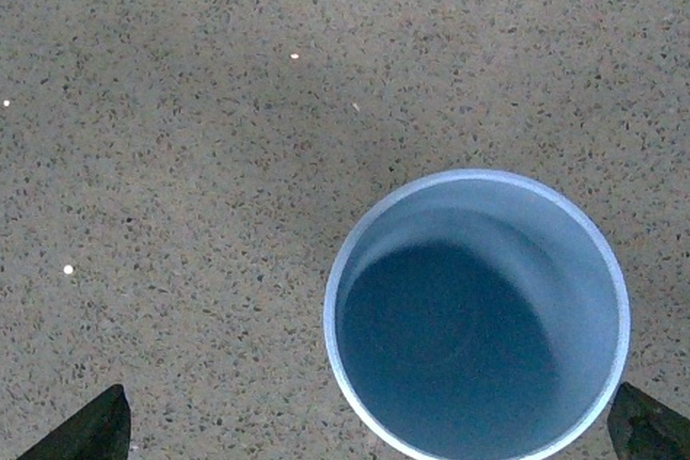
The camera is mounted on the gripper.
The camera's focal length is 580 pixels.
**how much further does the gripper need to advance to be level with the cup seen at [478, 315]**
12.8 centimeters forward.

**From the wrist camera view, is the cup seen at [478, 315] on the gripper's left side? Return a boolean.**
False

